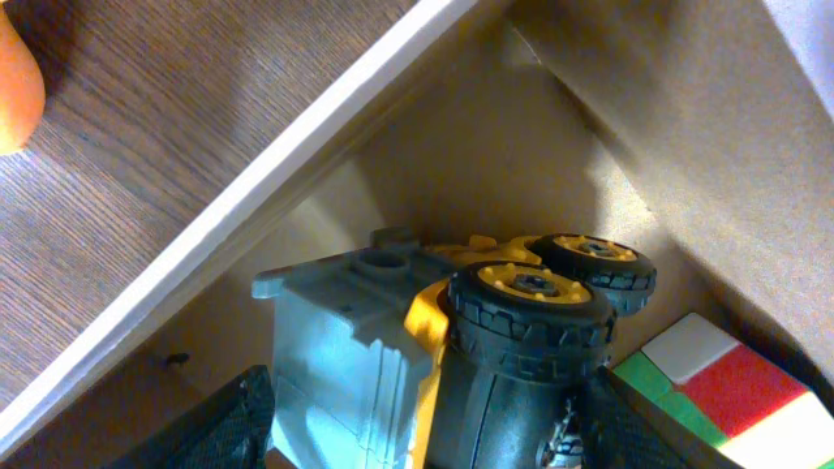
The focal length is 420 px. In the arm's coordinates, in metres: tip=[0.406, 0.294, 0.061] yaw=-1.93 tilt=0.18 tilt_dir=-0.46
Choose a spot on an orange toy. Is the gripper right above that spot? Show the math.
Orange toy: at (21, 125)
Going straight down, the gripper lands at: (412, 388)
Offset right in the image ≈ -0.116 m
Offset up in the image ≈ 0.057 m
Image right, in the arm's axes = (cos(yaw), sin(yaw)) = (cos(-1.93), sin(-1.93)) = (-0.352, -0.936)
Image up, in the arm's axes = (-sin(yaw), cos(yaw)) = (0.936, -0.352)
Move = offset right · image right + offset up · image up = -0.116 · (-0.352, -0.936) + 0.057 · (0.936, -0.352) = (0.094, 0.089) m
Target = tip + move = (0.406, 0.294) + (0.094, 0.089) = (0.500, 0.383) m
Distance to move = √(0.094² + 0.089²) = 0.129 m
Lined up (within 0.02 m)? 0.129 ≥ 0.02, so no
